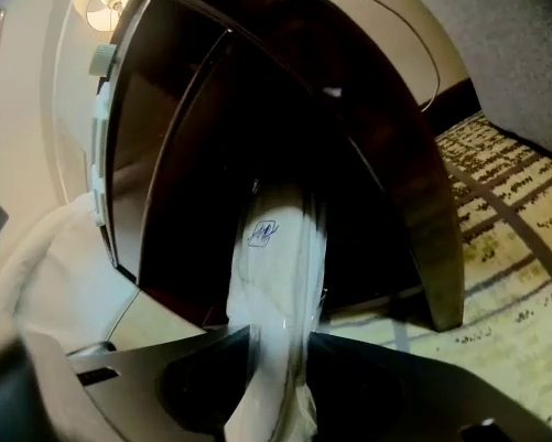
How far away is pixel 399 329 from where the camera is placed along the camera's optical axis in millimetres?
158

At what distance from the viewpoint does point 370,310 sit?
210 mm

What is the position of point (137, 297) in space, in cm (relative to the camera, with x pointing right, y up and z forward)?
(-35.4, -17.8, 32.2)

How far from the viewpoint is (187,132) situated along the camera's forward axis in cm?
9.2

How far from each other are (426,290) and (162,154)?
0.21 metres

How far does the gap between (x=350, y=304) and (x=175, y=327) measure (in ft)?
1.46

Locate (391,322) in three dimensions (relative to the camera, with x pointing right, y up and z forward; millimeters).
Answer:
(160, -135, 173)

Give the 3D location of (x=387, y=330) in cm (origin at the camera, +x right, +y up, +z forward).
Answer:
(15.2, -14.4, 16.9)

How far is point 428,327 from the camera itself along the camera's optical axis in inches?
5.18

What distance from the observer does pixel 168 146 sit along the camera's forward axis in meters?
0.09

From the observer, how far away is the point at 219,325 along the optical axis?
28.0 centimetres

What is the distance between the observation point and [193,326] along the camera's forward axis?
0.38m

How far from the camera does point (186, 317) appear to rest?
1.099 feet

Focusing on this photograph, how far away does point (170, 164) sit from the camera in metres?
0.11
